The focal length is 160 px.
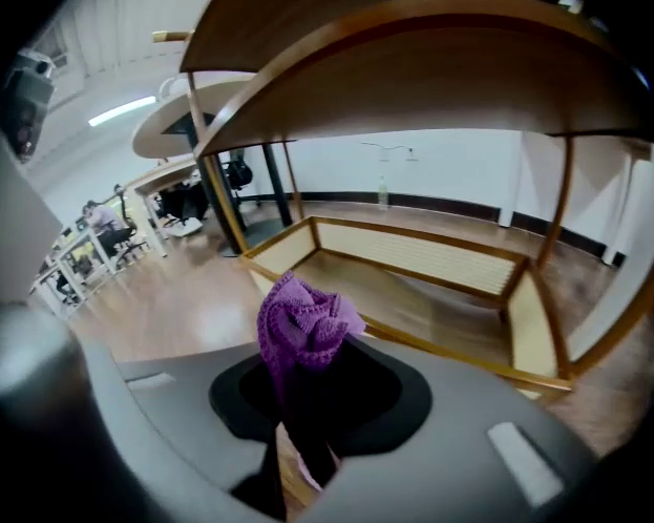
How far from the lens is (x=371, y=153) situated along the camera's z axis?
94.8 cm

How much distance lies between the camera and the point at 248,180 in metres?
1.708

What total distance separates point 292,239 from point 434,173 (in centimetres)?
93.3

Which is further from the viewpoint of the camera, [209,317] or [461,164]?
[461,164]

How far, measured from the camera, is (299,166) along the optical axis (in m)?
1.373

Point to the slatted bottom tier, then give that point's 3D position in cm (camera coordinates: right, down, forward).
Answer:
(433, 260), at (25.8, 0.0, 34.4)

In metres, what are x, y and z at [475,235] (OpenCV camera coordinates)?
(0.700, -0.119, 0.583)

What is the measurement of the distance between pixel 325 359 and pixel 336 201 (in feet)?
4.557

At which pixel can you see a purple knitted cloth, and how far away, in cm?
(304, 321), 8.7 cm

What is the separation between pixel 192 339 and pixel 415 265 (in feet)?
2.293

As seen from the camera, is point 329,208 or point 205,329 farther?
point 329,208

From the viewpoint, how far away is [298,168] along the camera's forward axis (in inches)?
55.02

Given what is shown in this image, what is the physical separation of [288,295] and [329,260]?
44.4 cm

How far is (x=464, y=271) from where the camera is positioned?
0.300 meters

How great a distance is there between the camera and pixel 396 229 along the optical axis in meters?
0.370

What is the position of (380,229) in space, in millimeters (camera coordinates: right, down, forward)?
(140, -84, 398)

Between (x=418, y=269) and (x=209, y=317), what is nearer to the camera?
(x=418, y=269)

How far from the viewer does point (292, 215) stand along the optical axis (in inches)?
46.00

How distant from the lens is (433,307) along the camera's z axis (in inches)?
12.93
